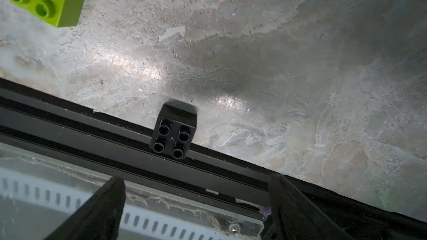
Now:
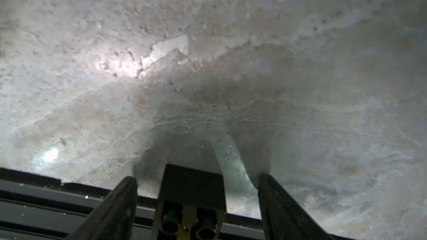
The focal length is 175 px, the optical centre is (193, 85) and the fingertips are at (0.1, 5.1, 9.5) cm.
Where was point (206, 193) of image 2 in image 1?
[186, 120]
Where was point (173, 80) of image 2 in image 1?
[174, 50]
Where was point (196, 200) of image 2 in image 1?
[180, 120]
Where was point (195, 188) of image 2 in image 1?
[179, 116]
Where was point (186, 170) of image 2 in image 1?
[175, 108]
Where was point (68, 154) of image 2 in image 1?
[102, 91]
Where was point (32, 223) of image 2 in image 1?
[66, 140]
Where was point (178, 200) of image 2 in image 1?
[168, 119]
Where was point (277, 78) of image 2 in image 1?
[231, 56]
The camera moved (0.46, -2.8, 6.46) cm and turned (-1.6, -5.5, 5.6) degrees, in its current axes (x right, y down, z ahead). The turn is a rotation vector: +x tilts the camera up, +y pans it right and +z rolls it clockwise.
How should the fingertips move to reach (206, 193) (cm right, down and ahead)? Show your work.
Match in image 1: (186, 120)
Lens distortion: small
Corrected for the turn = (186, 120) rotated by (1.6, 5.5, -5.6) degrees = (206, 115)
Parallax in y = 115 - 193 = -78 px
Pixels from centre = 115 - 85 = 30 px
Depth = (focal length * move down - pixels from centre * move ahead) / parallax = (175 * (-2.8) - 30 * 6.46) / (-78) = (-490 - 193.8) / (-78) = -683.8 / (-78) = 8.8 cm
Right of the camera ~ 0.6 cm
Down from the camera ~ 5.1 cm
From the fingertips = (right, down, depth) - fingertips = (0.6, 5.1, 8.8) - (0.1, 5.1, 9.5) = (0.5, 0.0, -0.7) cm
Between the fingers? yes
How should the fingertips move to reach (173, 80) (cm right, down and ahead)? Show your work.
Match in image 1: (174, 50)
Lens distortion: small, but non-square pixels can throw off triangulation
Estimated depth ~ 8.1 cm
Right of the camera = (x - centre x) * depth / focal length = (173 - 193) * 8.1 / 175 = -0.9 cm
Down from the camera = (y - centre y) * depth / focal length = (80 - 85) * 8.1 / 175 = -0.2 cm
From the fingertips = (right, down, depth) - fingertips = (-0.9, -0.2, 8.1) - (0.1, 5.1, 9.5) = (-1.0, -5.3, -1.4) cm
Between the fingers? no
